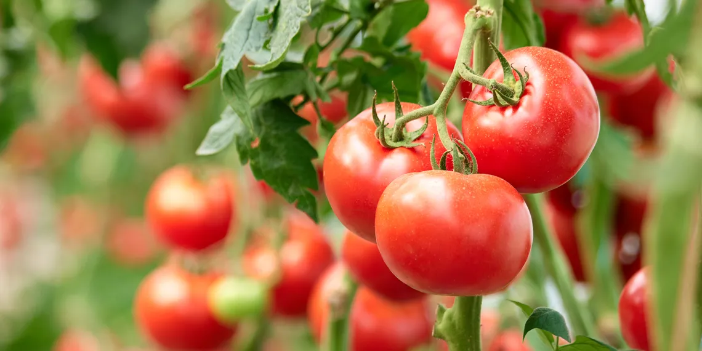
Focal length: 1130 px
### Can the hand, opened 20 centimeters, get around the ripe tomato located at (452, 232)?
Yes.

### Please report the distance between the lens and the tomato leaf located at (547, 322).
60.6 centimeters.

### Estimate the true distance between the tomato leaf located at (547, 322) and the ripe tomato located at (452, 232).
11.3 centimeters.

